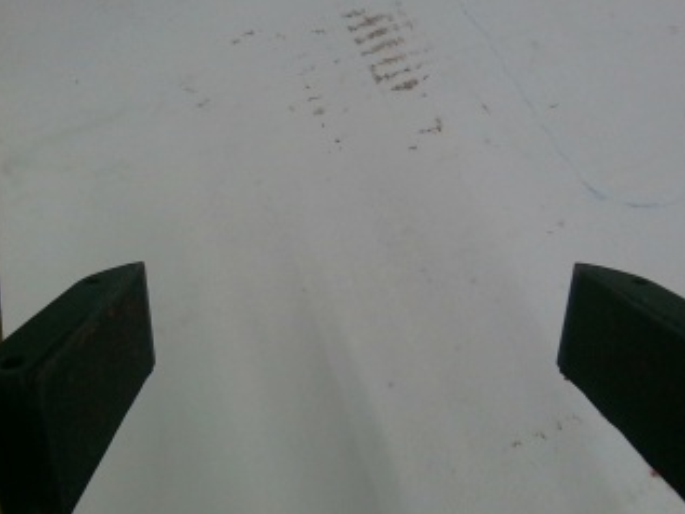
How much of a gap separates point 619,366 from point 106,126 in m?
0.268

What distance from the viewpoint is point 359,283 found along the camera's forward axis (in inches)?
8.94

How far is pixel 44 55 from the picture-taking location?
277 mm

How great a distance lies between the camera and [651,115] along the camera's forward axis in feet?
0.904

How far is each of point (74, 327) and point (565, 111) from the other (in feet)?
0.921

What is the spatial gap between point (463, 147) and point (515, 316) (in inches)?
3.77

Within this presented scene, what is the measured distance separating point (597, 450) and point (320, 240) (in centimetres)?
15.1

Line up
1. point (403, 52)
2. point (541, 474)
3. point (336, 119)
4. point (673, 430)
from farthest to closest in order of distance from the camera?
point (403, 52) → point (336, 119) → point (541, 474) → point (673, 430)

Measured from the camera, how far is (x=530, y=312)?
0.226m

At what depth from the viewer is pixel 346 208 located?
24.3cm

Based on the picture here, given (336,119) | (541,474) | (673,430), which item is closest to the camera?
(673,430)

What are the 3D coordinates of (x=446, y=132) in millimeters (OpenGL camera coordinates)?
(57, 69, -265)

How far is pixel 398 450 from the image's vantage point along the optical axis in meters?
0.199

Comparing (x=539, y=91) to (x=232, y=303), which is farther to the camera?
(x=539, y=91)

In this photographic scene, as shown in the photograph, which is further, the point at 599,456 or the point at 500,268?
the point at 500,268

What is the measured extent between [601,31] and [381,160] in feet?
0.561

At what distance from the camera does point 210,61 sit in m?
0.279

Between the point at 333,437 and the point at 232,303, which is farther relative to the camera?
the point at 232,303

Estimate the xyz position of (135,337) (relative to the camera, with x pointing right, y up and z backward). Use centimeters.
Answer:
(-3.9, -1.5, -8.5)

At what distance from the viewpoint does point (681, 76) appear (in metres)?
0.288

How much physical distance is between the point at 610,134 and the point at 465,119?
0.080 metres

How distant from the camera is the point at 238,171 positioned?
0.818 feet

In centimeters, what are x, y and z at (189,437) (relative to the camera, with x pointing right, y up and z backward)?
(-6.6, -7.7, -19.6)
